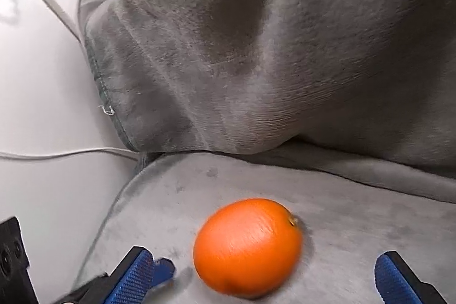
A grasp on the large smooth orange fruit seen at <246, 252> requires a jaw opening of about 0.067 m.
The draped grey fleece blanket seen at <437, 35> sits 0.092 m from the camera.
